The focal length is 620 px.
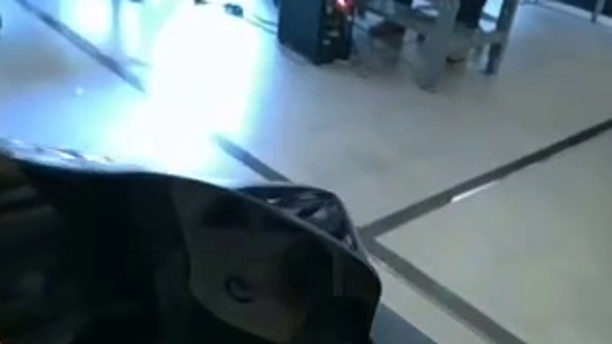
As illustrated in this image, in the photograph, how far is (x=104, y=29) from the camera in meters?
3.865

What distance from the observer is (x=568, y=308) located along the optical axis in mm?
1989

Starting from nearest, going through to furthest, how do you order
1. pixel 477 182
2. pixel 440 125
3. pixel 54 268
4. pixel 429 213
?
1. pixel 54 268
2. pixel 429 213
3. pixel 477 182
4. pixel 440 125

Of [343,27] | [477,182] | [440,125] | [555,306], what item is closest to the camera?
[555,306]

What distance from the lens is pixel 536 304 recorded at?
6.499 feet

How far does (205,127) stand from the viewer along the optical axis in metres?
2.868

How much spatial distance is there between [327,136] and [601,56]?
8.265 ft

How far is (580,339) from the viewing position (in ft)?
6.120

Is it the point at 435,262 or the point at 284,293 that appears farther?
the point at 435,262

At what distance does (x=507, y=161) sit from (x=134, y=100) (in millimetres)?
1783

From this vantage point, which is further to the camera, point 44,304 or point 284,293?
point 44,304

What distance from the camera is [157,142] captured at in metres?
2.688

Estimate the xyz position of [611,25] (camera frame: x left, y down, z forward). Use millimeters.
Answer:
(-2458, -1172, 5101)

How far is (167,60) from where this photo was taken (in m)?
3.536

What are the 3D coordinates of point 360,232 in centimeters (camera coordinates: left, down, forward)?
(-19.5, 21.9, 223.1)

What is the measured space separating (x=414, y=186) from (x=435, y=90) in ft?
3.592

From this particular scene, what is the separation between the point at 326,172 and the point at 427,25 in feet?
4.532

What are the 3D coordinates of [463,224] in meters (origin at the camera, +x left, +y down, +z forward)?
(-0.598, 0.202, 2.356)

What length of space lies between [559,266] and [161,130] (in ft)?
5.687

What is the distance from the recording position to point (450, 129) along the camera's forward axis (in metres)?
3.089

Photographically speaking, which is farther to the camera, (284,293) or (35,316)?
(35,316)

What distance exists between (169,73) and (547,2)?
3.633 meters

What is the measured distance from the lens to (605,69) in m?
4.118
